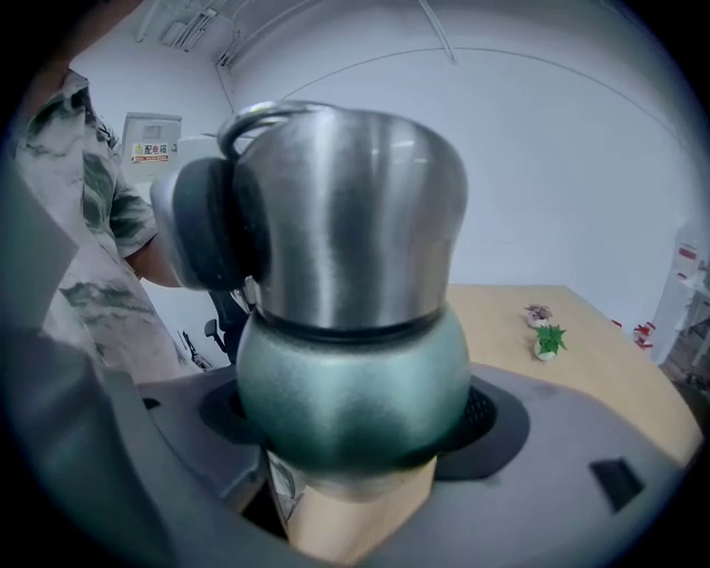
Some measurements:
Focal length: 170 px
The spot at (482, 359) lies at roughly 14.3 inches from the camera.
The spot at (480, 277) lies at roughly 30.4 inches from the camera.
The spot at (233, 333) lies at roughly 44.7 inches from the camera.
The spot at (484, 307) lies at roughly 22.8 inches from the camera.
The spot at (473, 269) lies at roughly 30.6 inches from the camera.
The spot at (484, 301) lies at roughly 24.6 inches from the camera.
